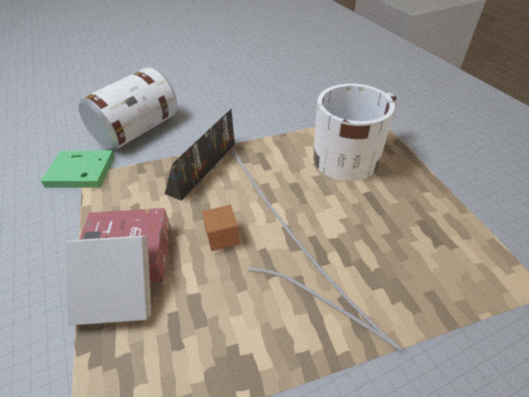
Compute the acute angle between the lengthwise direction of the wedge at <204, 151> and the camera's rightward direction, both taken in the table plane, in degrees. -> ~62°
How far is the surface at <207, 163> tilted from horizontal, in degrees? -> ~90°
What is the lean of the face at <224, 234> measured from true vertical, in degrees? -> ~0°
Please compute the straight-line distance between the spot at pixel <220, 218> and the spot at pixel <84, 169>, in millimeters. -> ~204 millimetres
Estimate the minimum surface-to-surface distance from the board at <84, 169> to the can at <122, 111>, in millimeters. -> ~5 millimetres
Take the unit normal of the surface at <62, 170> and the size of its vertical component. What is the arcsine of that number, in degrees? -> ~90°
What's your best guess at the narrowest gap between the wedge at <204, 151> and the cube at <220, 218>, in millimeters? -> ~55 millimetres
